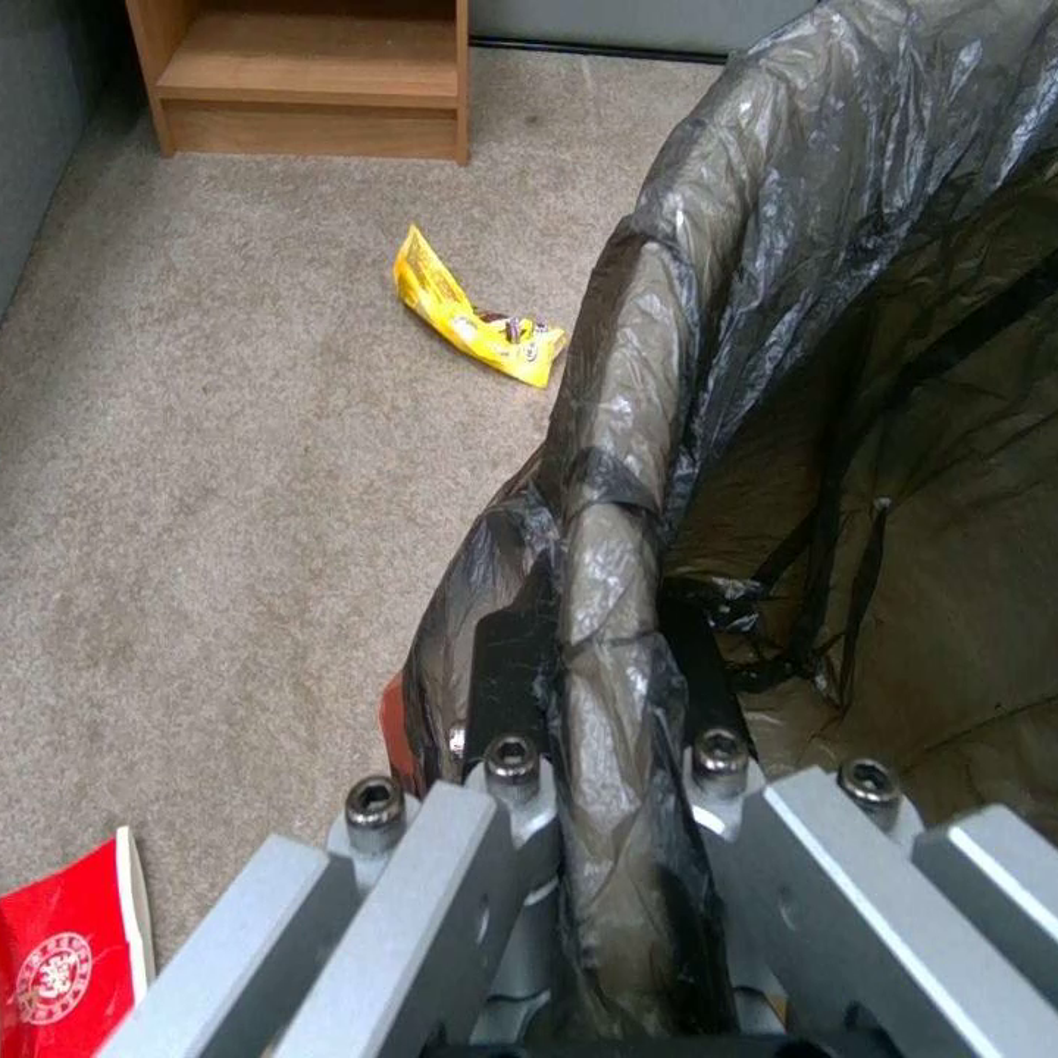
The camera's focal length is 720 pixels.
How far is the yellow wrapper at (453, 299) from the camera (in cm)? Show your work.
Actual size ≈ 17.3 cm
Edge pixels: (396, 259), (550, 367)
Size in the image = √((550 − 396)² + (367 − 259)²) = 188 px
Depth = focal length × actual size ÷ size in the image = 720 × 17.3 ÷ 188 = 66.3 cm
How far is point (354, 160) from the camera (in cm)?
85.6
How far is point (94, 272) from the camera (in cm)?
71.4
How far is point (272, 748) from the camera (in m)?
0.465
